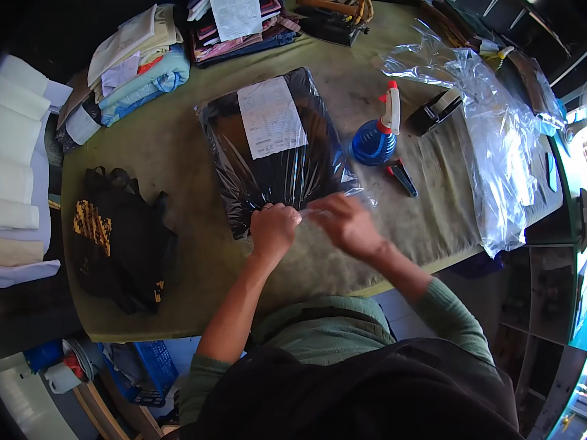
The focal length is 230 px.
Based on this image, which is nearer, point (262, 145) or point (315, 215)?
point (315, 215)

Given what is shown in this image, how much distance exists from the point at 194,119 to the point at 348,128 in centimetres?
37.1

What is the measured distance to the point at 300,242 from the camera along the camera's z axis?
17.86 inches

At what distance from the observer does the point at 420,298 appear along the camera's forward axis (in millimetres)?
292

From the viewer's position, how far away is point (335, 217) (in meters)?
0.325

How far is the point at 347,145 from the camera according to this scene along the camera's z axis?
469mm

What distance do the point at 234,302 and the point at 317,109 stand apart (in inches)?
15.31

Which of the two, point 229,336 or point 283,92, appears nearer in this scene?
point 229,336

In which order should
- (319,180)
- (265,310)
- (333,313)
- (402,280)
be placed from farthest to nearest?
(265,310) > (319,180) > (333,313) > (402,280)

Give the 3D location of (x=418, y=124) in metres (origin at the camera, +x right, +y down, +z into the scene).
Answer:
(0.297, -0.235, 0.451)

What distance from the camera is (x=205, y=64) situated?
1.593 feet

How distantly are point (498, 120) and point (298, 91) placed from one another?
22.35 inches

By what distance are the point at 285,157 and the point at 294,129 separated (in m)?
0.059

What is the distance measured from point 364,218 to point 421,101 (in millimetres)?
423

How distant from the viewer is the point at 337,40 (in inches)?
19.28

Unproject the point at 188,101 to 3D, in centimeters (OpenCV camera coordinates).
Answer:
(-27.3, -31.0, 48.4)

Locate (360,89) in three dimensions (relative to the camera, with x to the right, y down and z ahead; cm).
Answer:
(16.3, -33.3, 48.4)

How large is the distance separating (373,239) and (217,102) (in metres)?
0.436

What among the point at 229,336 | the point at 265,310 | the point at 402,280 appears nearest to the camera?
the point at 229,336

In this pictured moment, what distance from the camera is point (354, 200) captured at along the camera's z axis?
0.347 m

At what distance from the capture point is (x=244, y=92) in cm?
43.0

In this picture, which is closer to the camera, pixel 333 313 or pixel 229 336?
pixel 229 336

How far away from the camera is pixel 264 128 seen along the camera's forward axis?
41.3cm
